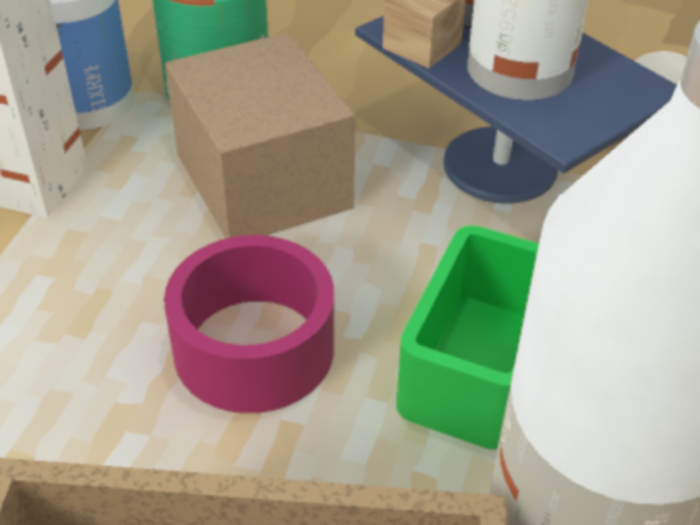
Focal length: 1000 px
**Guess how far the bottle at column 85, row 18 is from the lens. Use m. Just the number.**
0.68

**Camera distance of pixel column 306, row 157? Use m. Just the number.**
0.63

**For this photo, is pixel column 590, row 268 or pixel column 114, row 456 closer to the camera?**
pixel column 590, row 268

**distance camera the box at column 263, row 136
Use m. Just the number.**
0.61

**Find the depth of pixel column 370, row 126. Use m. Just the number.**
0.75

